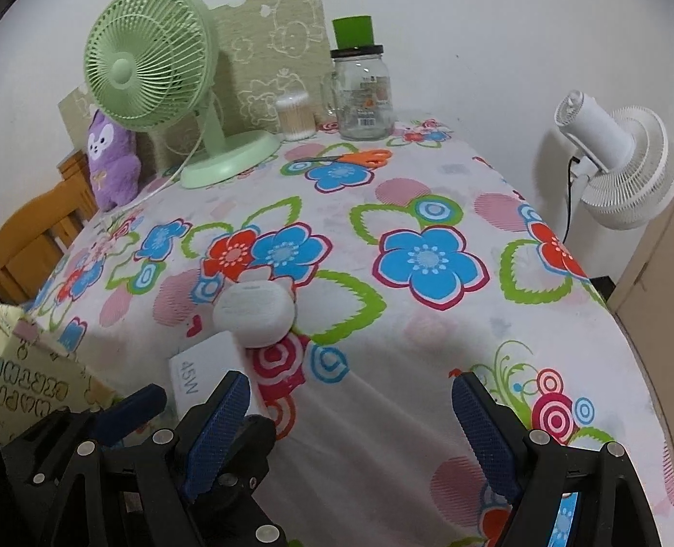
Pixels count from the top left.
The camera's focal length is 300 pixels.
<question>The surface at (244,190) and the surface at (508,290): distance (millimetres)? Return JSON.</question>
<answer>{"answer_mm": 306}</answer>
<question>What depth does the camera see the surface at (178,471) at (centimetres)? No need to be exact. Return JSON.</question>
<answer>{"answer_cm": 6}</answer>
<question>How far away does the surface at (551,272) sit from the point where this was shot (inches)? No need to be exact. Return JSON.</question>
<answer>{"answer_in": 7}</answer>
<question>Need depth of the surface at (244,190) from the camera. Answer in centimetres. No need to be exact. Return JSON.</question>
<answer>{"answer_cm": 35}</answer>
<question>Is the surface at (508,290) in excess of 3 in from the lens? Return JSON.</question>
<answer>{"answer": true}</answer>
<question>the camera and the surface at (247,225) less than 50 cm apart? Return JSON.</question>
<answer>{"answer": true}</answer>
